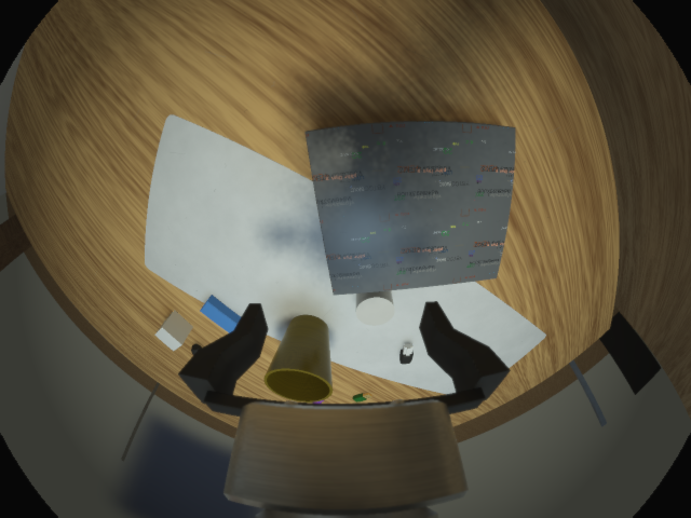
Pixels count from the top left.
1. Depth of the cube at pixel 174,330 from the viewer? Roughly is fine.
Depth: 269mm.
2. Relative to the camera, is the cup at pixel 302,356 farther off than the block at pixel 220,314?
No
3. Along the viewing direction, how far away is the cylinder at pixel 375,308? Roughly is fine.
Around 231mm.
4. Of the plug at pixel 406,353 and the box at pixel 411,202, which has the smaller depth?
The box is closest.
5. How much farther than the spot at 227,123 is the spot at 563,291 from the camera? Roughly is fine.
Roughly 82mm.
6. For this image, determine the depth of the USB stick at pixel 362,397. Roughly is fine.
The depth is 359mm.
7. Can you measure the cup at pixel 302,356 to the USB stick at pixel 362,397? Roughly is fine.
Estimated: 216mm.
